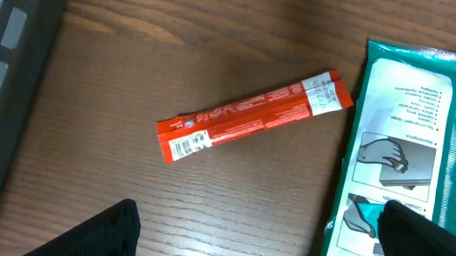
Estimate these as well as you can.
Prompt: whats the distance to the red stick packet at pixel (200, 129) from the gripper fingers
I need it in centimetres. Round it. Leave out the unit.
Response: 14

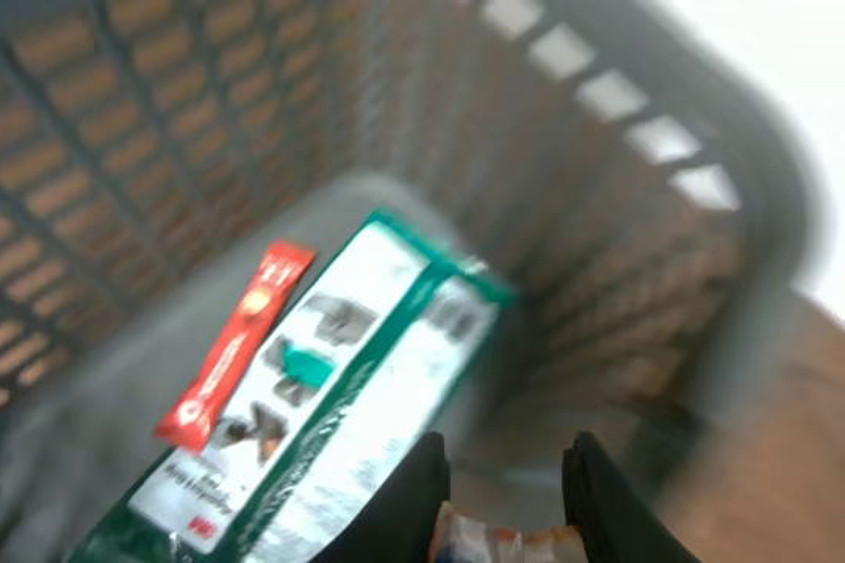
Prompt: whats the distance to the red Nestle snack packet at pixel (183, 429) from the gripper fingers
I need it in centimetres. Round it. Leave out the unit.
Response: 32

